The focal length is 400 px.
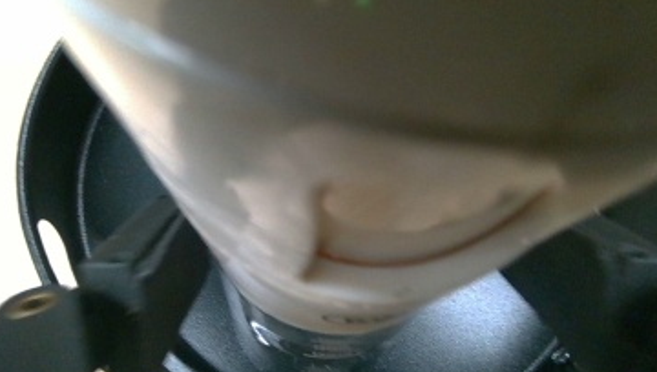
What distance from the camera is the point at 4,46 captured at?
20.7 centimetres

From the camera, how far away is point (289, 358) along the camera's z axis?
0.428 ft

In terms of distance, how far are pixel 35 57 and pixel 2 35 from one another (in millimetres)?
27

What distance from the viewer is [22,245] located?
162 mm

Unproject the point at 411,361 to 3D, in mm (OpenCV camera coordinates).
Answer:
(32, 69, 157)

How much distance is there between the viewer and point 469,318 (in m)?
0.17

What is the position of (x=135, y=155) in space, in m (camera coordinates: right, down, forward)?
(-0.091, -0.014, 0.184)

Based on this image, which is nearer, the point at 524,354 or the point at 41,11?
the point at 524,354

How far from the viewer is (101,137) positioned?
18.5cm

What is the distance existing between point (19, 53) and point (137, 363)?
22.0 centimetres

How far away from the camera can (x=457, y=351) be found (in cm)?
16.0

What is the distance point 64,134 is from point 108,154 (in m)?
0.02

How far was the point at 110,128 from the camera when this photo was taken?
0.19m

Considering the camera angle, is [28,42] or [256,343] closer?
[256,343]

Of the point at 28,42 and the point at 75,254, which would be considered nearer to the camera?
the point at 75,254

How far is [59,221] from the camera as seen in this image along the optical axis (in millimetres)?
156
